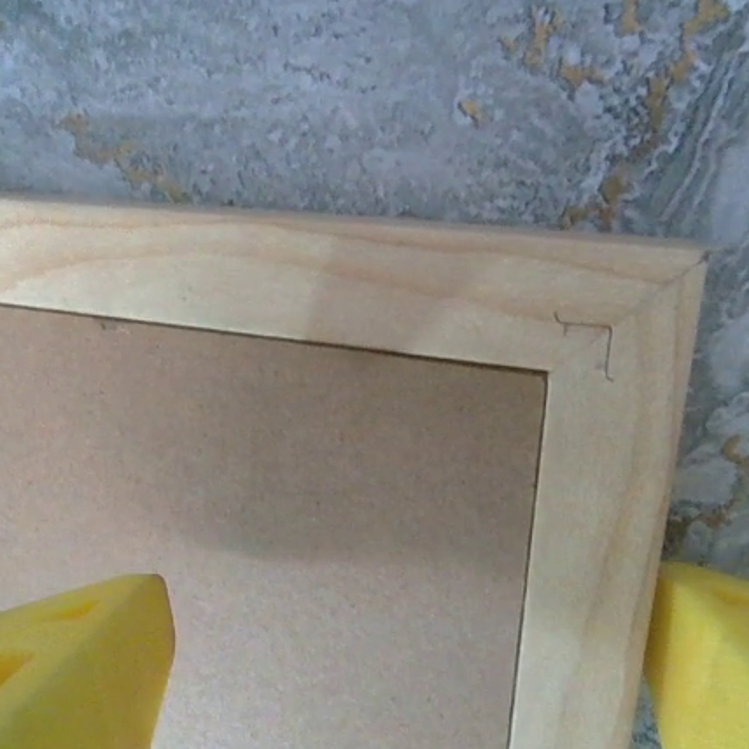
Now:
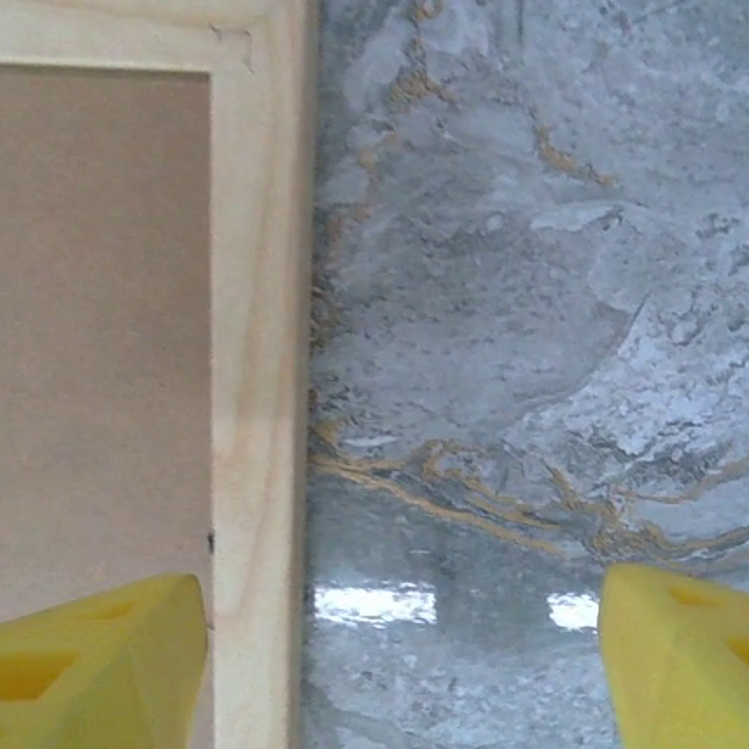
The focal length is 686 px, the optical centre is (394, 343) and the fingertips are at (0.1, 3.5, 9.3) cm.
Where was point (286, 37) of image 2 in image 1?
[667, 337]
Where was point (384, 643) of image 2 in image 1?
out of view
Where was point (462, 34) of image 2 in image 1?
out of view
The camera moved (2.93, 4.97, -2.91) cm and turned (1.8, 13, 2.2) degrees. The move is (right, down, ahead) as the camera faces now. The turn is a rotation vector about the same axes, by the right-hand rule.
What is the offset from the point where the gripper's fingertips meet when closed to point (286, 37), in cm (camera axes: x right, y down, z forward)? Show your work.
Match in image 1: (667, 337)
Lens distortion: small
With the camera's turn undone = (667, 337) rotated by (-1.8, -13, -2.2) degrees = (499, 351)
Shift in y = 351 - 37 = 314 px
Pixels from centre = 351 - 343 = 8 px
Depth = (focal length · move down - pixels from centre · move ahead) / shift = (686 · 4.97 - 8 · (-2.91)) / 314 = (3409.42 - (-23.28)) / 314 = 3432.7 / 314 = 10.9 cm
Right of the camera = (x - centre x) · depth / focal length = (286 - 394) · 10.9 / 686 = -1.7 cm
Down from the camera = (y - centre y) · depth / focal length = (37 - 343) · 10.9 / 686 = -4.9 cm
From the fingertips = (right, down, depth) - fingertips = (-1.7, -4.9, 10.9) - (0.1, 3.5, 9.3) = (-1.8, -8.4, 1.6) cm
Is that point where the fingertips would close? no
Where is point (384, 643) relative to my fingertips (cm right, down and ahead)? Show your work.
Match in image 1: out of view, so can't triangulate
Estimated depth ≈ 14.7 cm
Right of the camera = (x - centre x) · depth / focal length = (384 - 394) · 14.7 / 686 = -0.2 cm
Down from the camera = (y - centre y) · depth / focal length = (643 - 343) · 14.7 / 686 = 6.4 cm
From the fingertips = (right, down, depth) - fingertips = (-0.2, 6.4, 14.7) - (0.1, 3.5, 9.3) = (-0.3, 2.9, 5.4) cm
Is that point where the fingertips would close? no
